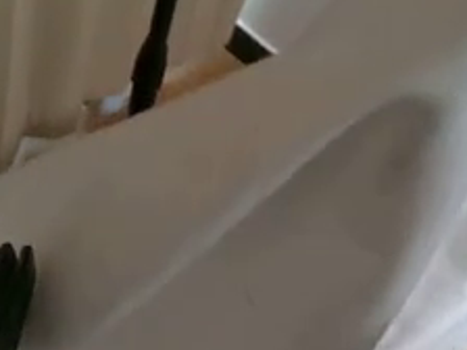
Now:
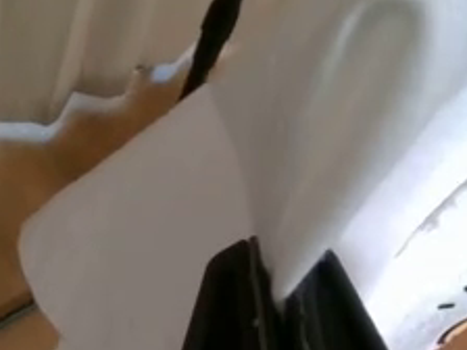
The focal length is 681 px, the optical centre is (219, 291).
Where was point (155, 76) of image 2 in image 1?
[104, 107]
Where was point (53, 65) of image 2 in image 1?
out of view
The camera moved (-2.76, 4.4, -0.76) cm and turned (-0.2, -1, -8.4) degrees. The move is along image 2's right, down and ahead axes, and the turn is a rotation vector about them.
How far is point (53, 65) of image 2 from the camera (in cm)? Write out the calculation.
In image 1: out of view, so can't triangulate
Estimated depth ≈ 136.2 cm
